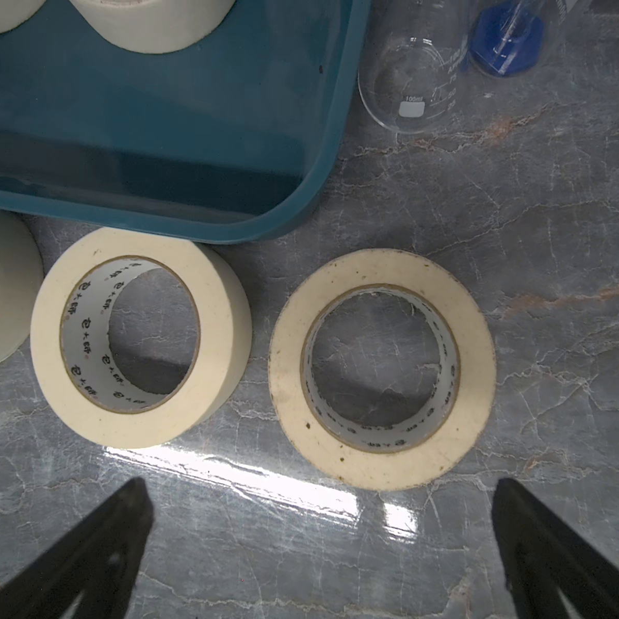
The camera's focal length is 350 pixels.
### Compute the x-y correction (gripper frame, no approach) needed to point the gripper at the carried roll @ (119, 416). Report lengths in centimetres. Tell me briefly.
You'd move 10.8cm left and 4.9cm down.

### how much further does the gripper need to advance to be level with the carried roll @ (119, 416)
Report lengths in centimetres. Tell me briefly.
8.0cm or so.

